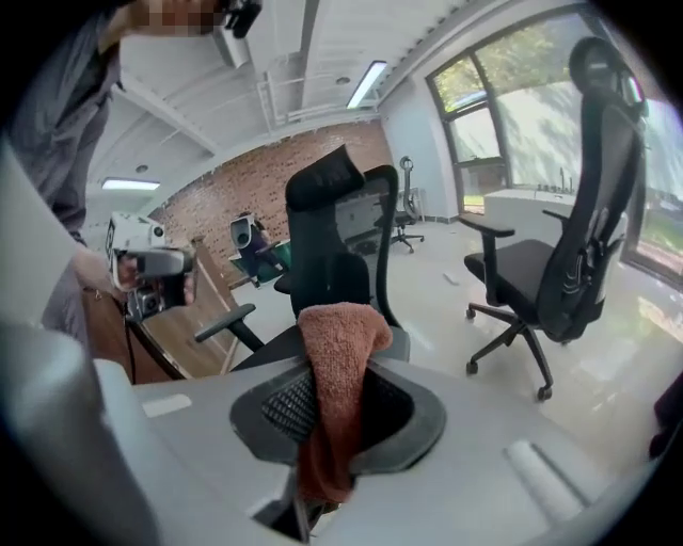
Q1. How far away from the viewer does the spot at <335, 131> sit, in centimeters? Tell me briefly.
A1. The camera is separated from the spot at <335, 131> by 270.9 centimeters.

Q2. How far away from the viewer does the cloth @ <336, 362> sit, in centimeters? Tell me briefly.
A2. The camera is separated from the cloth @ <336, 362> by 7.7 centimeters.

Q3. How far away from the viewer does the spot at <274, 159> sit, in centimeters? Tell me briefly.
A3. The camera is separated from the spot at <274, 159> by 261.7 centimeters.

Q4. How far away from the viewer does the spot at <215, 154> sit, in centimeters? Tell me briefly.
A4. The camera is separated from the spot at <215, 154> by 219.7 centimeters.

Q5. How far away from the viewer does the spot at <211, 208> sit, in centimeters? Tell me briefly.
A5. The camera is separated from the spot at <211, 208> by 255.9 centimeters.

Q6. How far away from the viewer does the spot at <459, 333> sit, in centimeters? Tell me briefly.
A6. The camera is separated from the spot at <459, 333> by 79.4 centimeters.

